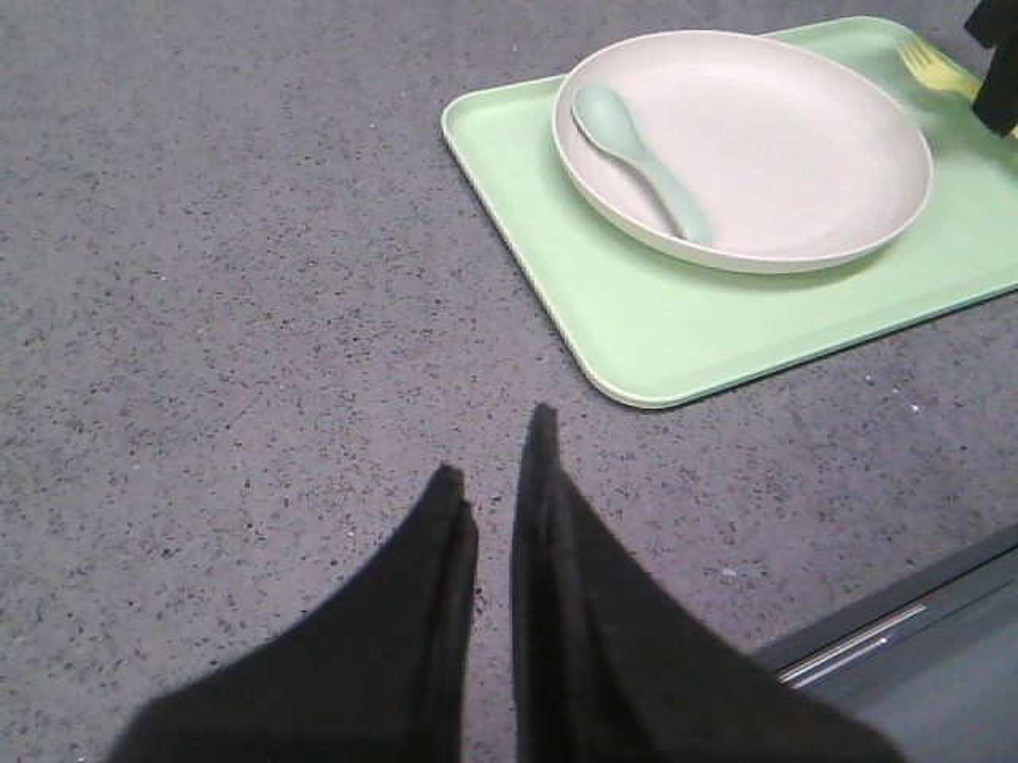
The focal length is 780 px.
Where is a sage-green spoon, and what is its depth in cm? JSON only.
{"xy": [602, 118], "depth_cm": 49.3}
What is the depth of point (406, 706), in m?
0.061
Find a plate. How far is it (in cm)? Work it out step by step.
Pixel: (807, 167)
Endpoints: (553, 121), (931, 184)
Apparent size = √((931 - 553)² + (184 - 121)²) = 383 px
Real size ≈ 22.1 cm
Distance = focal length · real size / apparent size = 780 · 22.1 / 383 = 45.0 cm
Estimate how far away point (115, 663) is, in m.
0.292
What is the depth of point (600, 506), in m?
0.341
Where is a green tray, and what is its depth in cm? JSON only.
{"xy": [659, 329], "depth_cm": 40.6}
